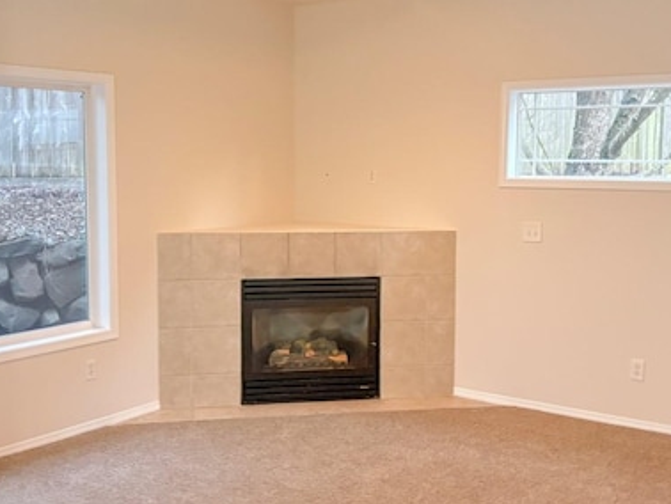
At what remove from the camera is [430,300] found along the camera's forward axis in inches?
198

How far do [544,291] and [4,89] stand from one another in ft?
10.1

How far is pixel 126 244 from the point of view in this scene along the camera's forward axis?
4550 millimetres

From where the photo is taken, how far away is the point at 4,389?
404 cm

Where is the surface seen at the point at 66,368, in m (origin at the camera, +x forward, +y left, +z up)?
(4.33, 1.40, -0.61)

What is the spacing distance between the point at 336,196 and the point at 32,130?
200cm

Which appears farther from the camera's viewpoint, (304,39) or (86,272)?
(304,39)

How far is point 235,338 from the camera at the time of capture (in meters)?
4.83

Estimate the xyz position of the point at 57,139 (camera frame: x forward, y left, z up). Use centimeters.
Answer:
(436, 146, 59)

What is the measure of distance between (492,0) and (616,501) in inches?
111

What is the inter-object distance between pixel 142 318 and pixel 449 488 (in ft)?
6.64

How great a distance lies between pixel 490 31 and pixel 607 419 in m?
2.31

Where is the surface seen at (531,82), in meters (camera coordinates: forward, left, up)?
(4.66, -1.11, 0.96)

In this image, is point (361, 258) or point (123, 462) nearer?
point (123, 462)

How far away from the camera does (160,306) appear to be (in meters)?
4.76

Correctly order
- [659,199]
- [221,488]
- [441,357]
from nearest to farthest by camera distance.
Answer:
[221,488]
[659,199]
[441,357]

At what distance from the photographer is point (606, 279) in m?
4.51

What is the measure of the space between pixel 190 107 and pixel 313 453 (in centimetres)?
212

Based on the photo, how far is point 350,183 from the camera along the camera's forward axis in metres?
5.39

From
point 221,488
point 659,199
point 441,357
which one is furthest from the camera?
point 441,357

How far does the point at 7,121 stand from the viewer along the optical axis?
412cm

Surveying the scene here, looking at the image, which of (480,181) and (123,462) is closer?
(123,462)

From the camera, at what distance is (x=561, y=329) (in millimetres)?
4697
